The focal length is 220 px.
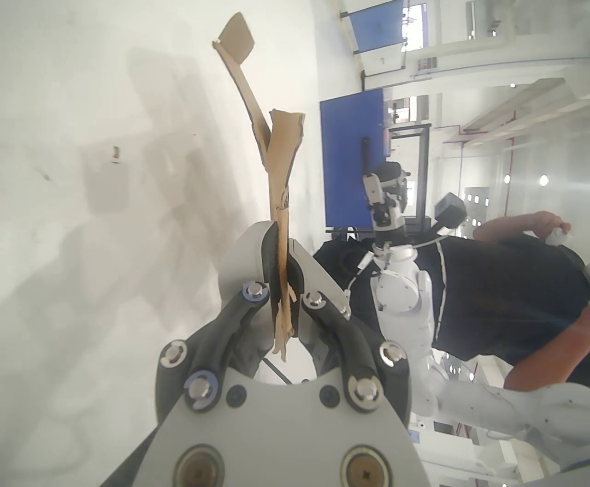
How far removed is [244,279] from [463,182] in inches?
318.25

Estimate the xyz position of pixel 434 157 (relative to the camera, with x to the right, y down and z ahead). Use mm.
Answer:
(4335, -2523, 6254)

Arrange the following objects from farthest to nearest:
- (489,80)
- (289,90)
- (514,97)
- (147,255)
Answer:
(514,97) → (489,80) → (289,90) → (147,255)

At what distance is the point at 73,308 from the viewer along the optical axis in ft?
0.399

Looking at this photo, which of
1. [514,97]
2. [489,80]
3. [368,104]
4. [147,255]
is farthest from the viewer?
[514,97]

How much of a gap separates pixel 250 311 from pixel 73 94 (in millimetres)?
161

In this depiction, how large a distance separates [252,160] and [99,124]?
0.178 m

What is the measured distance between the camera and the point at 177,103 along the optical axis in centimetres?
18.2

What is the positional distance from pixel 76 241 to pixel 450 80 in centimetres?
630.7

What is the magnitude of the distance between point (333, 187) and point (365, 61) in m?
5.522

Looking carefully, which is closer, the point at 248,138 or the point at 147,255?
the point at 147,255

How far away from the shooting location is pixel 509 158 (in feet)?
18.011

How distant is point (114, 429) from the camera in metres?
0.139

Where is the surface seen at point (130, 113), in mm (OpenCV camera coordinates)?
(-110, -92, 149)

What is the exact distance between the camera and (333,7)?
3.076m

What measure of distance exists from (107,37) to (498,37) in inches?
256.58

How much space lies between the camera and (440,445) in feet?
13.941

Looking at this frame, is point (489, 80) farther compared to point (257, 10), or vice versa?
point (489, 80)

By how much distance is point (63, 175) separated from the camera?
116 millimetres

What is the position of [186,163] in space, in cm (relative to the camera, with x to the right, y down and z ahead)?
(-9.0, -7.1, 19.5)

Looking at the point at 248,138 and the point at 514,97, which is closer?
the point at 248,138

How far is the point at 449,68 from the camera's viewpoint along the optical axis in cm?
410.6

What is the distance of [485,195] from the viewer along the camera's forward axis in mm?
5904
